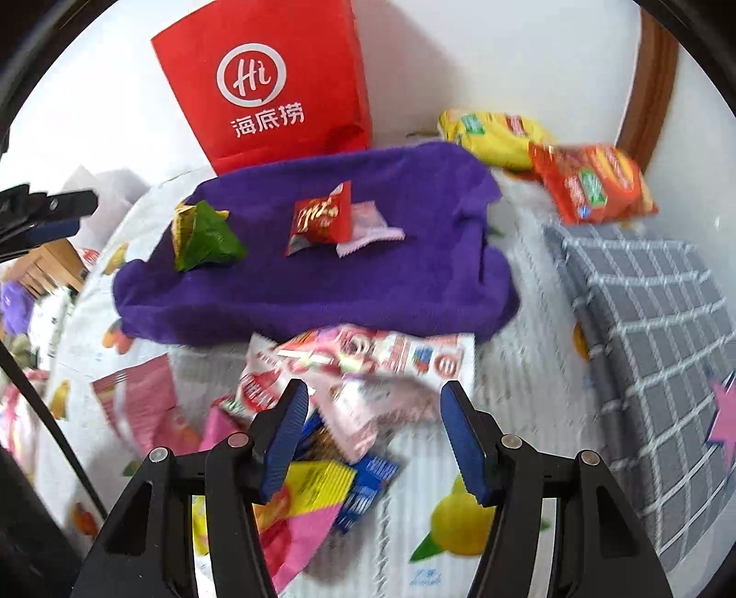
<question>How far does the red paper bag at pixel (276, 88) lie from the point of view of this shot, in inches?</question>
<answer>That's 8.9 in.</answer>
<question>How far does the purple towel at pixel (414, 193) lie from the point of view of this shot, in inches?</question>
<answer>That's 10.3 in.</answer>
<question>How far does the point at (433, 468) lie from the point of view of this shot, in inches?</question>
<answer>That's 5.8 in.</answer>
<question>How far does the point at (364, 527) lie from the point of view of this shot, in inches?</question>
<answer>That's 5.2 in.</answer>
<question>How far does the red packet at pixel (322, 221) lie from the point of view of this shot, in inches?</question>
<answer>That's 8.4 in.</answer>
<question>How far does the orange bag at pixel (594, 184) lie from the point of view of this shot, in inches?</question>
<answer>That's 8.4 in.</answer>
